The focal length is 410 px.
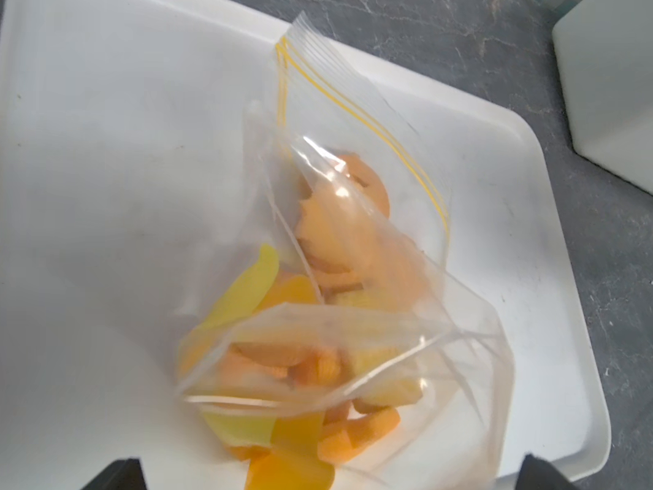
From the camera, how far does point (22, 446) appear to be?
0.143m

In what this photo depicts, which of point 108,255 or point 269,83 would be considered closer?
point 108,255

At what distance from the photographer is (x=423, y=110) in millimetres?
317

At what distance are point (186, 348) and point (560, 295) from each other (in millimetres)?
300

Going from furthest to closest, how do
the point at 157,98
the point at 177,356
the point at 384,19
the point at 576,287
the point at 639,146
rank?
the point at 639,146
the point at 576,287
the point at 384,19
the point at 157,98
the point at 177,356

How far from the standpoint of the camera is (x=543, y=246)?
34.7 cm

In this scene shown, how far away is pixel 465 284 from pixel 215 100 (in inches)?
7.66

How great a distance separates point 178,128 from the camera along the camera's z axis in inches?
8.23

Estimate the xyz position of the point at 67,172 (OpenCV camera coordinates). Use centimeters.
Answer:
(-11.1, -2.9, 17.7)

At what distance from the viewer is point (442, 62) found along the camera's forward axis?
35.7 cm

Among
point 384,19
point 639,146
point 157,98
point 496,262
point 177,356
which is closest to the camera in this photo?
point 177,356

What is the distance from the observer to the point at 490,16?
16.75 inches

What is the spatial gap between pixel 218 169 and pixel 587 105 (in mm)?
393

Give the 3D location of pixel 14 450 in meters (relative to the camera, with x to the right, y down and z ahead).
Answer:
(-0.109, 0.067, 0.142)

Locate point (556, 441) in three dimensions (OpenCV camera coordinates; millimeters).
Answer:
(161, 129, 285)

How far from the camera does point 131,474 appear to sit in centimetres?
9.1

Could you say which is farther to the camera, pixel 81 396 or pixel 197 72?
pixel 197 72

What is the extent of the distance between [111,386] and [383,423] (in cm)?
11.1

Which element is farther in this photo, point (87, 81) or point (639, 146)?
point (639, 146)

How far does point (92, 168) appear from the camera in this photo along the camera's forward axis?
18.2 cm

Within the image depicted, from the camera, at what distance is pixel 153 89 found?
20.8 cm

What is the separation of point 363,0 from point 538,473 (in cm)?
32.7

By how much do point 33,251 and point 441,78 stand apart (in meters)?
0.313
